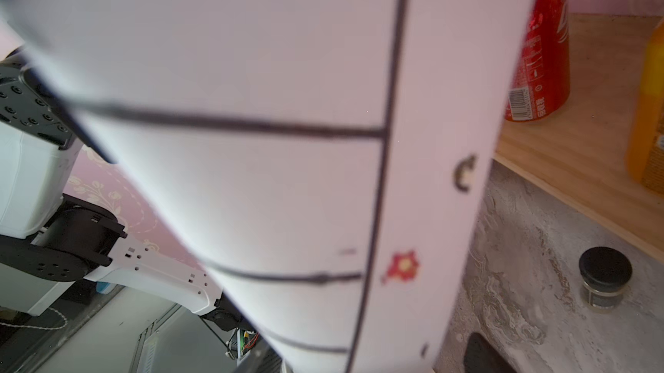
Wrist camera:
[request] The red can closer than 60 cm to the fingertips?
(a) No (b) Yes
[reply] (b) Yes
[request] What is the depth gap between the gripper fingertips and the small black-lidded jar, along the approach direction only?
(a) 7.5 cm (b) 14.8 cm (c) 1.9 cm (d) 3.8 cm
[reply] (b) 14.8 cm
[request] How much do the fingers need to go left or right to get in line with the small black-lidded jar?
(a) 24.1 cm to the right (b) 24.1 cm to the left
[reply] (a) 24.1 cm to the right
